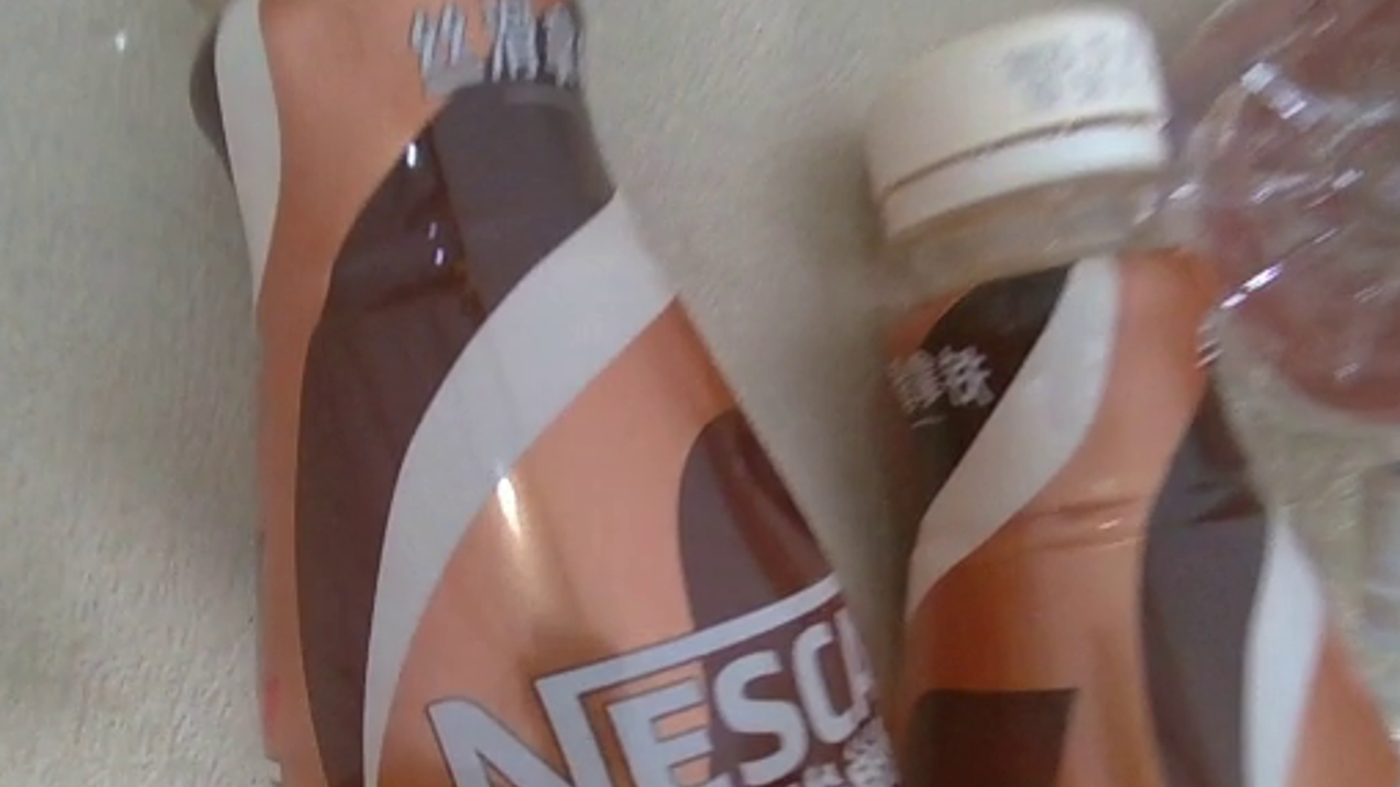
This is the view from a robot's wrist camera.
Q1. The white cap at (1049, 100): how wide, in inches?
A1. My estimate is 0.7 inches.

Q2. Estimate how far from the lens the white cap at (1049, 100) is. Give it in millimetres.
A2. It's roughly 114 millimetres from the lens.

